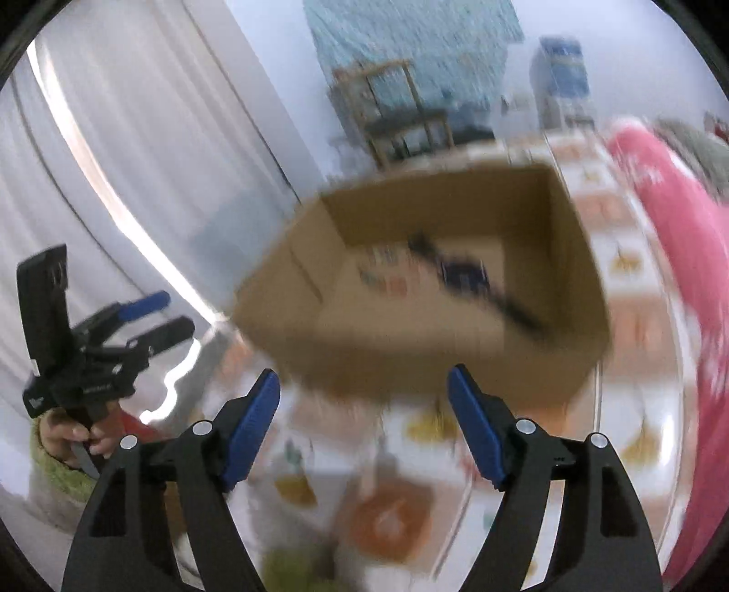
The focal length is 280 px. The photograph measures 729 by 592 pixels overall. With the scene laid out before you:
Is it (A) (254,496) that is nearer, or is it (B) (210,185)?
(A) (254,496)

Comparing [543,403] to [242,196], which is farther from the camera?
[242,196]

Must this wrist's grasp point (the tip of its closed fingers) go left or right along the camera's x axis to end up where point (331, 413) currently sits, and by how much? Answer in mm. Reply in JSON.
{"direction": "left", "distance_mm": 31}

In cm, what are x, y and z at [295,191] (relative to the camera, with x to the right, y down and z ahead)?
(-43.9, -72.7, 172.5)

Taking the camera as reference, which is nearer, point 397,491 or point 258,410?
point 258,410

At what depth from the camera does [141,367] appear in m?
0.13

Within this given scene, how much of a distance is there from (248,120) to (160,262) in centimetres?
101.2

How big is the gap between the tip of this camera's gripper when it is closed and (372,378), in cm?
8.5

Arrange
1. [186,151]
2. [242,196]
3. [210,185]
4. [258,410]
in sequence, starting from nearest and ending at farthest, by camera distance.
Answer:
1. [258,410]
2. [186,151]
3. [210,185]
4. [242,196]

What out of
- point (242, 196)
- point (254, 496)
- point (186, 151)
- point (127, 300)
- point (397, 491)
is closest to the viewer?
point (397, 491)

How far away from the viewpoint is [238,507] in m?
0.22

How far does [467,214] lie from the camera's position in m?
0.30

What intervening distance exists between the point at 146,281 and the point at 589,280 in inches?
54.91

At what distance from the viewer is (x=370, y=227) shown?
1.231 feet

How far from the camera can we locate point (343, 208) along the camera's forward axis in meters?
0.36

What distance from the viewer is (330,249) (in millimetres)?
370

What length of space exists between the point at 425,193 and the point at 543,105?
1687 mm

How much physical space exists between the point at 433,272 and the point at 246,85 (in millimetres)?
1645

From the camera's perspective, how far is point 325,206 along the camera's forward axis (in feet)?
1.17

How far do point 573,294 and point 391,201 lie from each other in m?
0.23

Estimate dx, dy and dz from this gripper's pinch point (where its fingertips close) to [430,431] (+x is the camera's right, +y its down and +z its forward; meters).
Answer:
(0.057, 0.073, 0.083)

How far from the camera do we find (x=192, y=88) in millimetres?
977

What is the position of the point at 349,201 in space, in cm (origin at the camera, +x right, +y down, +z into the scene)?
(-1.6, -13.2, 35.2)

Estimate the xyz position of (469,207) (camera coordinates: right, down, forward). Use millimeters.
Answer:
(124, -108, 294)

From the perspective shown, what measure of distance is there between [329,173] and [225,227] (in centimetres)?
75.2

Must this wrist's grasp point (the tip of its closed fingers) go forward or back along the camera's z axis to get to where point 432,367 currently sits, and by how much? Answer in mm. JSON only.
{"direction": "forward", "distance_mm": 33}

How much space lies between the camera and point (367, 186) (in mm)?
326
